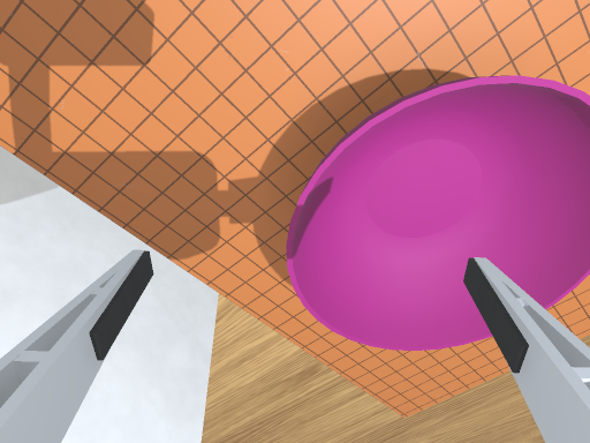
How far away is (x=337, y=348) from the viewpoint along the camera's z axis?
0.355 m

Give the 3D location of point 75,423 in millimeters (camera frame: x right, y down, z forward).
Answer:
(-276, 254, 515)

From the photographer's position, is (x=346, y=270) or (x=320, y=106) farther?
(x=346, y=270)

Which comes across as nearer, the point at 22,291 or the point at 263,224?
the point at 263,224

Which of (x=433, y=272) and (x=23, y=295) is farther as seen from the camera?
(x=23, y=295)

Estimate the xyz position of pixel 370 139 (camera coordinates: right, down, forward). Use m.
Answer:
(0.041, -0.045, 0.223)

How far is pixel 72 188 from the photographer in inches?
9.66

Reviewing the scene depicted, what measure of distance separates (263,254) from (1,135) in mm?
166

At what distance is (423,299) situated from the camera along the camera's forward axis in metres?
0.282

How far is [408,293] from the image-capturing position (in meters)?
0.283

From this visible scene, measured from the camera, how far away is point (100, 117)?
0.221 meters

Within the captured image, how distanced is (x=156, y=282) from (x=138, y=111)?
602 millimetres

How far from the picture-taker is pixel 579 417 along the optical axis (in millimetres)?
79

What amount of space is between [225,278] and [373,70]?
172 millimetres

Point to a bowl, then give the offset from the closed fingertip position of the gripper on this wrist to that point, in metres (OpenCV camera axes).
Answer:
(445, 210), offset (0.094, -0.022, 0.133)

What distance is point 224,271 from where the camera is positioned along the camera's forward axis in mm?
293

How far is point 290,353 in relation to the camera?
140.0 cm

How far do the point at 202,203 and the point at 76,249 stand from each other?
20.12 inches
